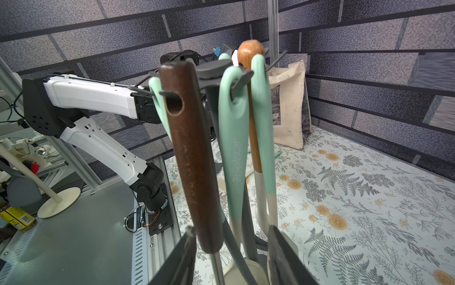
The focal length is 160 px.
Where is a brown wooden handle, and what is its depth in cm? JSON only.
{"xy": [177, 73], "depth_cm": 7.2}
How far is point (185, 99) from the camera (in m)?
0.075
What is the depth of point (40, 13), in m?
0.462
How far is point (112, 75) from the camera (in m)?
0.597
